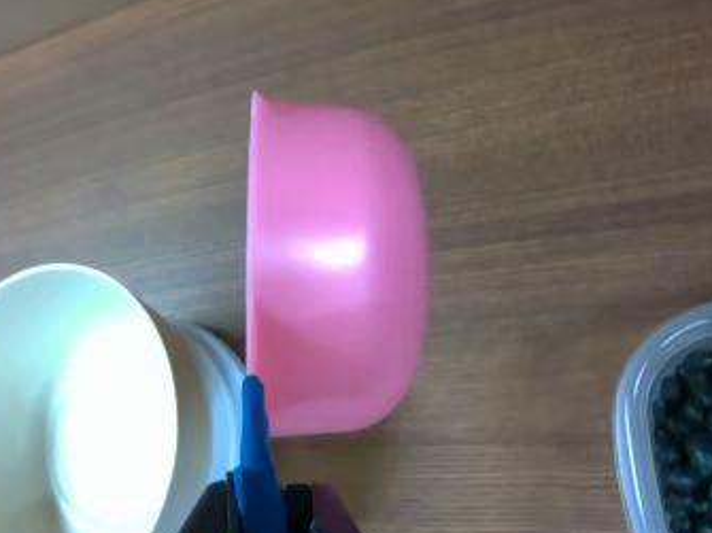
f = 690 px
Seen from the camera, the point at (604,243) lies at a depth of 35cm.
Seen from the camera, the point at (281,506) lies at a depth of 8cm.
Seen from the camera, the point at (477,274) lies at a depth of 36cm.
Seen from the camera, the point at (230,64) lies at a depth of 46cm.
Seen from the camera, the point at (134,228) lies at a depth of 45cm.
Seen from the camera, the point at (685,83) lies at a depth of 35cm.
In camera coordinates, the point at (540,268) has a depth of 35cm.
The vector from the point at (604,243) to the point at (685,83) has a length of 9cm.
